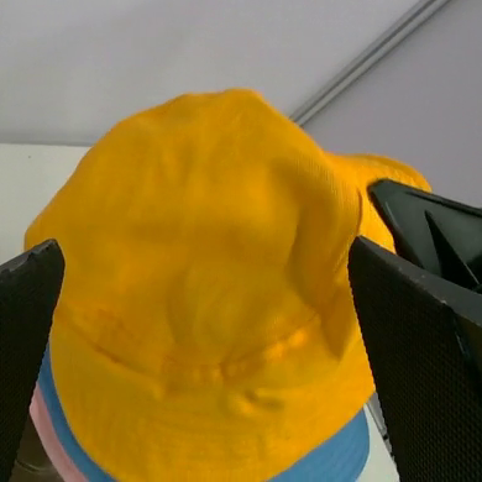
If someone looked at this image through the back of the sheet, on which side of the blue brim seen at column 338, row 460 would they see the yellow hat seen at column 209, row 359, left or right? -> Right
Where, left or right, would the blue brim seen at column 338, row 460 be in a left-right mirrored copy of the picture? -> Left
